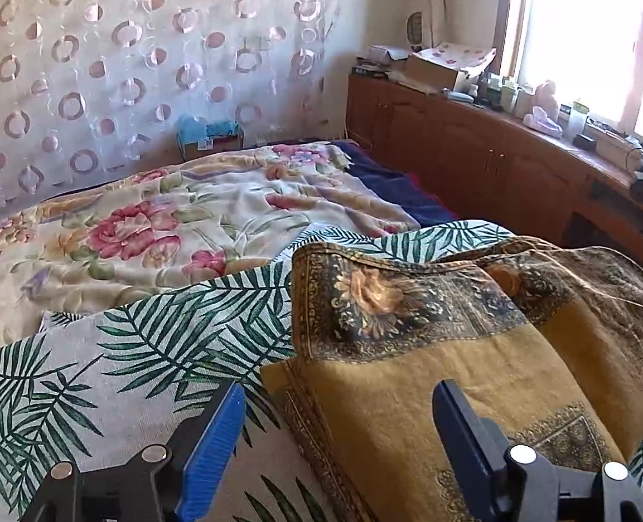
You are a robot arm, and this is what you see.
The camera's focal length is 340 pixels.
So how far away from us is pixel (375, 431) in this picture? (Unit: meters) 0.116
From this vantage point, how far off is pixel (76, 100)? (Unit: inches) 48.2
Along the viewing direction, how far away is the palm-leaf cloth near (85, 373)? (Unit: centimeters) 17.7
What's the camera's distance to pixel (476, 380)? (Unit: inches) 5.2
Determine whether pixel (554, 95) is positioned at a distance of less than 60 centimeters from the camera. no
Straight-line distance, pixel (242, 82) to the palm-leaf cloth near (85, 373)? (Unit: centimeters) 179.1
